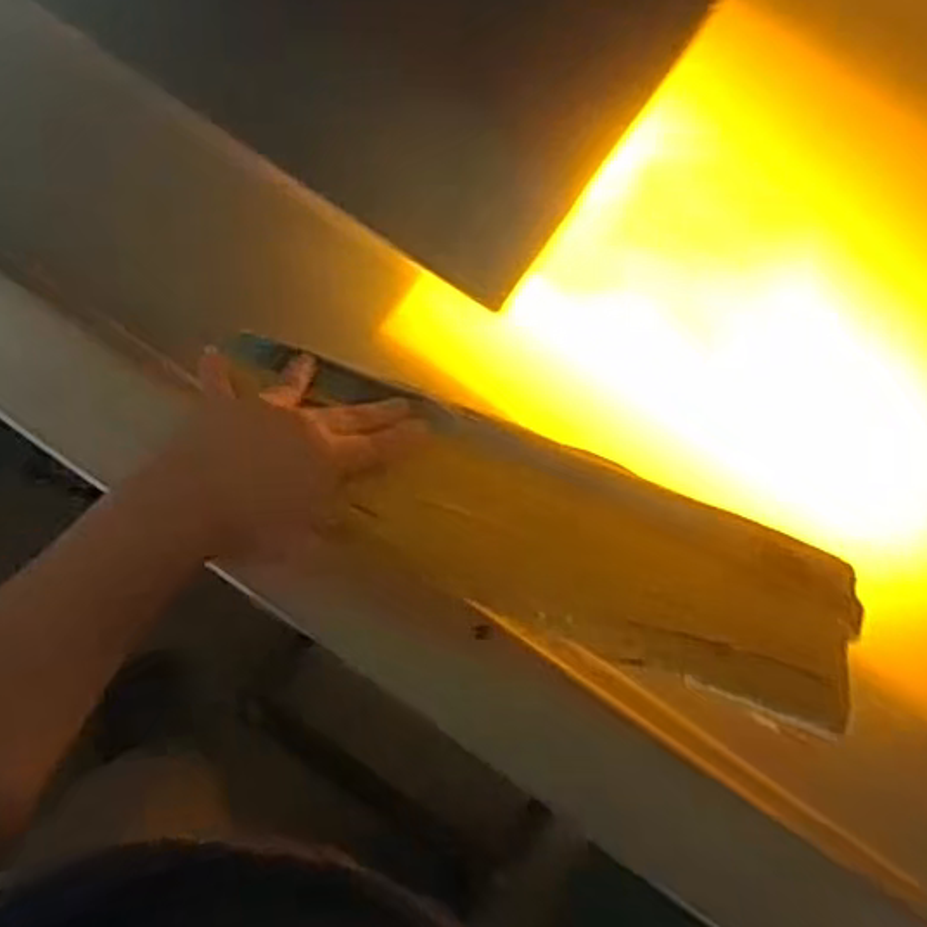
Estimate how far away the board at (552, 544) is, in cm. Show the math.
Opposite edges: (308, 400), (861, 632)
Real span ≈ 35.9 cm
Apparent span = √((861 - 308)² + (632 - 400)²) = 600 px
Focal length ≈ 1050 px
Depth = focal length × real span / apparent span = 1050 × 35.9 / 600 = 62.8 cm
